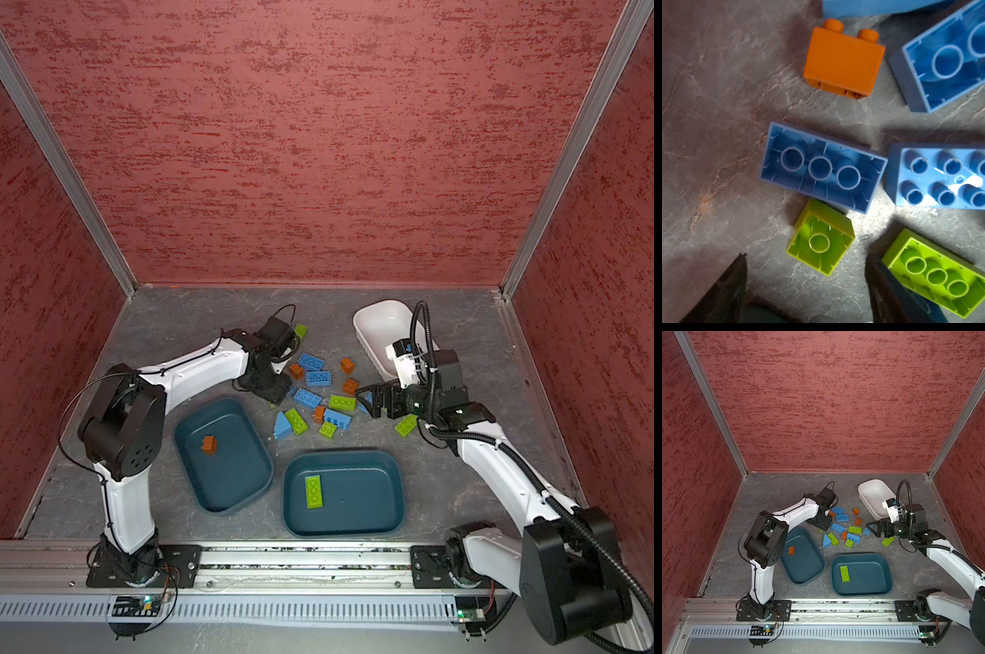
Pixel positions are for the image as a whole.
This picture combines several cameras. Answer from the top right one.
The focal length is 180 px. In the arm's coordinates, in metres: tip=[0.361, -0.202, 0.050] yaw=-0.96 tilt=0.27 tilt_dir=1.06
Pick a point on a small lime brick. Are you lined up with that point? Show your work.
Small lime brick: at (820, 238)
Going straight down, the gripper lands at: (809, 238)
Offset right in the picture ≈ 0.007 m
Offset up in the picture ≈ 0.000 m
Picture right, in the arm's axes = (cos(yaw), sin(yaw)) = (cos(-0.96), sin(-0.96)) = (0.574, -0.819)
Picture up, in the arm's axes = (-sin(yaw), cos(yaw)) = (0.819, 0.574)
Move = offset right · picture right + offset up · picture up = 0.007 · (0.574, -0.819) + 0.000 · (0.819, 0.574) = (0.004, -0.006) m
New position = tip + move = (0.361, -0.202) + (0.004, -0.006) = (0.365, -0.208) m
Distance to move = √(0.004² + (-0.006)²) = 0.007 m
Lined up (within 0.02 m)? 0.007 < 0.02, so yes
